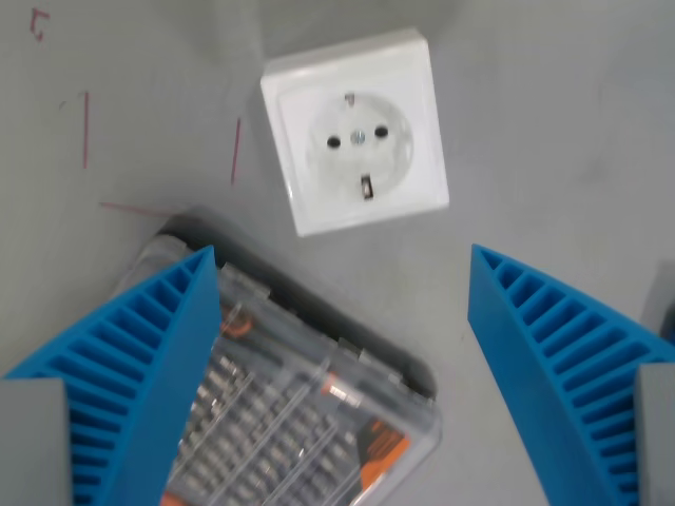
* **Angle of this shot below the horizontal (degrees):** 67 deg
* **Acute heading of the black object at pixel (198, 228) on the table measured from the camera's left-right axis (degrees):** 35 deg
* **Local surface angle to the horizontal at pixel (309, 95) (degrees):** 2 deg
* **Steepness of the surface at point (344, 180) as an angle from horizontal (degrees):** 58 deg
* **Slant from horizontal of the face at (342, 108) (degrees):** 45 deg
